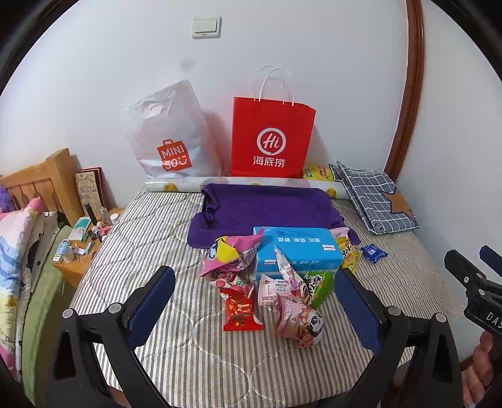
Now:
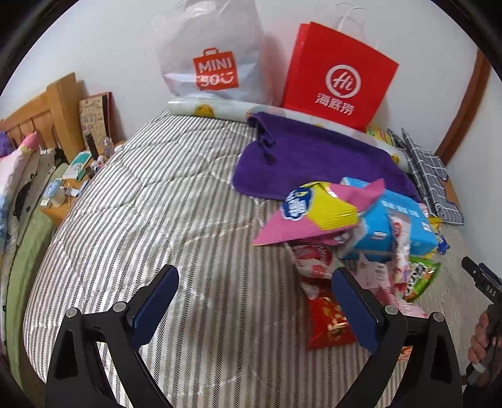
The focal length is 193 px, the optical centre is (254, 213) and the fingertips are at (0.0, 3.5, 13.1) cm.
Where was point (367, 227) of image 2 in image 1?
[258, 257]
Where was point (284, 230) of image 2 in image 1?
[209, 266]
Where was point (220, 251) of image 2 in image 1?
[179, 281]
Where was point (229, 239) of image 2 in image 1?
[184, 275]
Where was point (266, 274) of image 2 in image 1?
[203, 291]
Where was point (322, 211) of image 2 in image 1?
[222, 253]
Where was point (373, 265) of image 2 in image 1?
[274, 281]
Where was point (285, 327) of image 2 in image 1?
[212, 318]
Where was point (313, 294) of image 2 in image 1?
[225, 298]
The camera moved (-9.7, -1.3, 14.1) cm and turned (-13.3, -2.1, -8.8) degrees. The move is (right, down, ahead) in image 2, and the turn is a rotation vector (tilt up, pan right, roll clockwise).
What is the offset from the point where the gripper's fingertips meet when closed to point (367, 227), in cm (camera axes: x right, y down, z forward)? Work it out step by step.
Match in image 1: (258, 257)
Lens distortion: too large to triangulate
Depth by eye: about 16.3 cm
Right of the camera: about 10.8 cm
Down from the camera: about 1.3 cm
From the fingertips = (right, down, depth) - fingertips = (10.8, 1.3, 16.3) - (0.0, 3.5, 13.1) = (10.8, -2.2, 3.2) cm
Would closing now pinch that exact spot? no
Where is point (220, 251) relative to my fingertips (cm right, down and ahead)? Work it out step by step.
Match in image 1: (179, 281)
Lens distortion: too large to triangulate
Depth by eye: about 18.3 cm
Right of the camera = (x - centre x) * depth / focal length = (220 - 254) * 18.3 / 193 = -3.2 cm
Down from the camera = (y - centre y) * depth / focal length = (251 - 213) * 18.3 / 193 = 3.6 cm
From the fingertips = (right, down, depth) - fingertips = (-3.2, 3.6, 18.3) - (0.0, 3.5, 13.1) = (-3.2, 0.1, 5.2) cm
Would closing now pinch that exact spot? no
